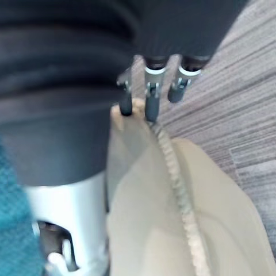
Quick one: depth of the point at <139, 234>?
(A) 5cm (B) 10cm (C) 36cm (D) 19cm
B
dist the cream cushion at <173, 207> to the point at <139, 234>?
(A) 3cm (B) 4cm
A
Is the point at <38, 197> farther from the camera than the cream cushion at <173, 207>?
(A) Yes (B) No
B
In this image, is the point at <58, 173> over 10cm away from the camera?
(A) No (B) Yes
A
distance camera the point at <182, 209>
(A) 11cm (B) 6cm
A
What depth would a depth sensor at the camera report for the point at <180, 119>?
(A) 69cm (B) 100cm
A
